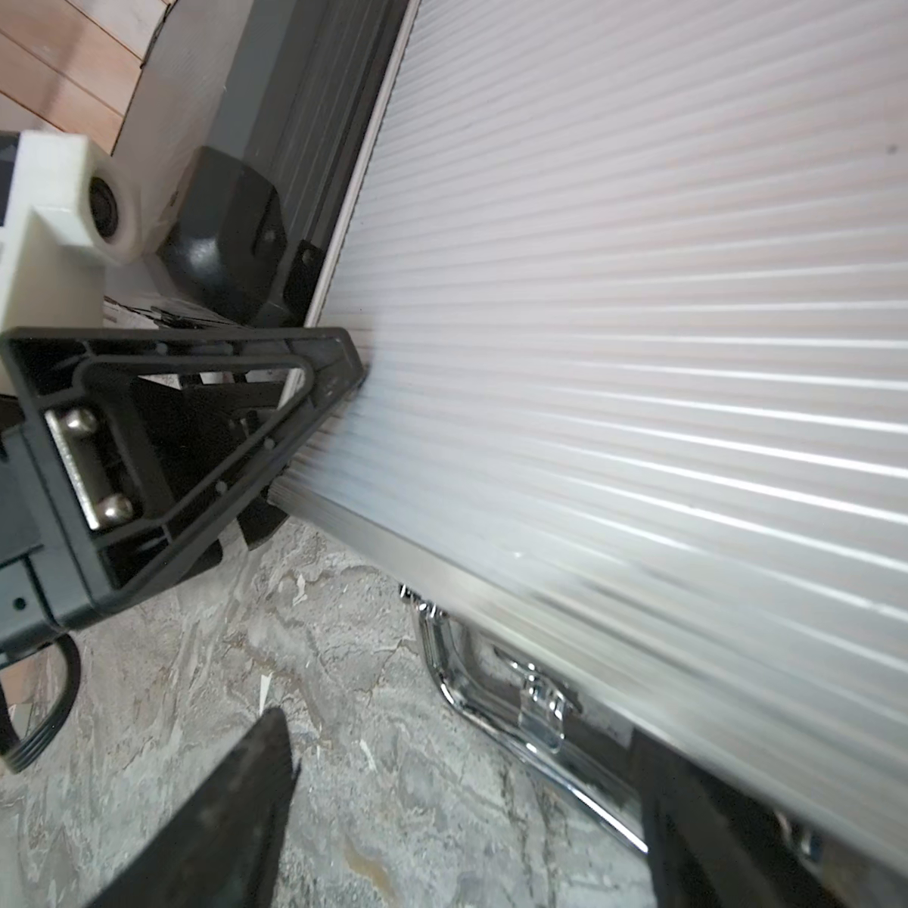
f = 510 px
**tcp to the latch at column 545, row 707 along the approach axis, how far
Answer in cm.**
4.1 centimetres

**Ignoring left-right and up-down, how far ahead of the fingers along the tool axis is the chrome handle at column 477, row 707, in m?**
0.052 metres

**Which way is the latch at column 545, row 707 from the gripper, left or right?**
right

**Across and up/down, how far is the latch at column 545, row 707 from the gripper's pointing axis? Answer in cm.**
2.2 centimetres to the right and 4.4 centimetres down

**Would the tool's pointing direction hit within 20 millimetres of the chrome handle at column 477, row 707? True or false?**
false

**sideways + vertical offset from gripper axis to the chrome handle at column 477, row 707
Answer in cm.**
0.2 centimetres to the right and 5.8 centimetres down

